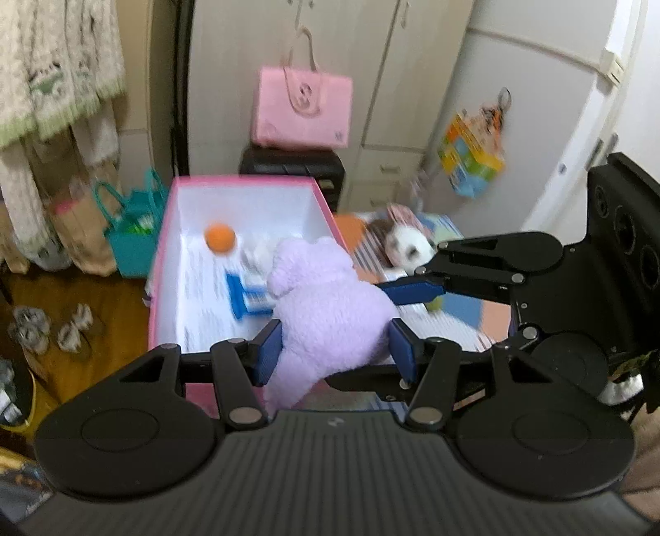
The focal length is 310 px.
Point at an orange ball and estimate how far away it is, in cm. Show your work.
Position in the image: (221, 238)
Opposite edges: (209, 249), (231, 227)
Size in pixels = sqrt((231 - 209)^2 + (249 - 227)^2) = 31 px
Actual size: about 4.6 cm
Depth = focal length * actual size / size in pixels = 310 * 4.6 / 31 = 46.0 cm
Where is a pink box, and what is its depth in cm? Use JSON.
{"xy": [163, 231], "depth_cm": 30.8}
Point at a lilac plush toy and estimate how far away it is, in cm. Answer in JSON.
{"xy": [330, 313], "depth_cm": 15.1}
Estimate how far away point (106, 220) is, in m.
0.858
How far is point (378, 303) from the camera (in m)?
0.160
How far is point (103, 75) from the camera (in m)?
0.640
